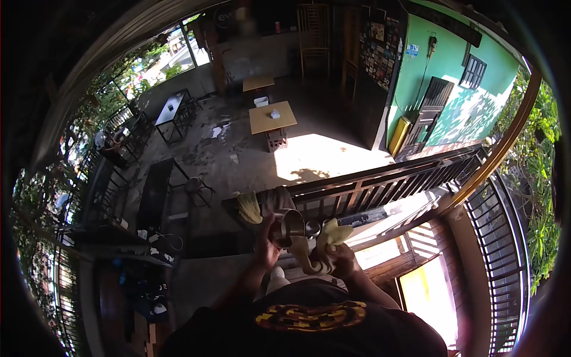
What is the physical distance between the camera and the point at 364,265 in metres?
1.290

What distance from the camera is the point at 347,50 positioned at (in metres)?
2.148

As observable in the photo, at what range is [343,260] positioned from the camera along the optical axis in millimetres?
348

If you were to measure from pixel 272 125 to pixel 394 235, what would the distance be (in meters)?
1.859

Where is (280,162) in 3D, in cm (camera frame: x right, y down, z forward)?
(-8.9, -27.6, 262.8)

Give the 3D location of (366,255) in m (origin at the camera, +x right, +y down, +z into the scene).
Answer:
(0.664, 0.615, 1.336)

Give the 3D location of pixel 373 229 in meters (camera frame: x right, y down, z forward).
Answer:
(0.827, 0.454, 1.566)

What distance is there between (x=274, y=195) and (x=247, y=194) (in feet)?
0.401

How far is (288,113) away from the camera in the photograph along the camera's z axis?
2329mm

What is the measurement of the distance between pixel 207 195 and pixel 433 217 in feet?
9.078

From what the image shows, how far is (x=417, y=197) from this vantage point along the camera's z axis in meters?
1.242

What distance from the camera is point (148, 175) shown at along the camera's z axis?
1.992m

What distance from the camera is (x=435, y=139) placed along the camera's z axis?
2.474m

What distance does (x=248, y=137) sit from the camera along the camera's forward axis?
2.997 metres

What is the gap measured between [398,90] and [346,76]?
50.53 inches

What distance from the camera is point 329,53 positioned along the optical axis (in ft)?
9.082
